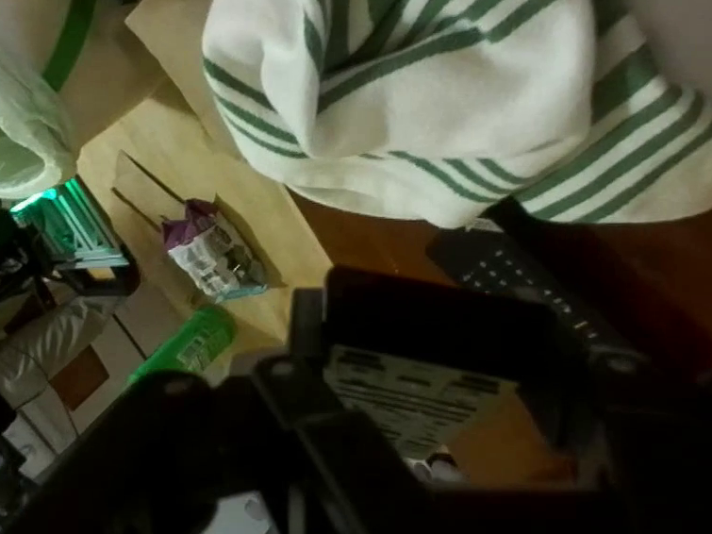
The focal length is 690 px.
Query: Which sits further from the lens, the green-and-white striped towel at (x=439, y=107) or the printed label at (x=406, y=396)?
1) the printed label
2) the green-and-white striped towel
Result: 2
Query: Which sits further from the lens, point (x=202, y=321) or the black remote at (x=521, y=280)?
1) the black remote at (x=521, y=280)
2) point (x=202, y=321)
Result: 2
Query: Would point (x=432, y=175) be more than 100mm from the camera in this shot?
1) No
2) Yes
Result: 2
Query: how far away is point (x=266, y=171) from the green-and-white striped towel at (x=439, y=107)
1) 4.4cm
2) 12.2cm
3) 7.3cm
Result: 2
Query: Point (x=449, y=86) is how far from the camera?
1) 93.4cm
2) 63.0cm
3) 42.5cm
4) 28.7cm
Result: 4
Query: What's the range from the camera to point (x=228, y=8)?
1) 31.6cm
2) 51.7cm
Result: 1
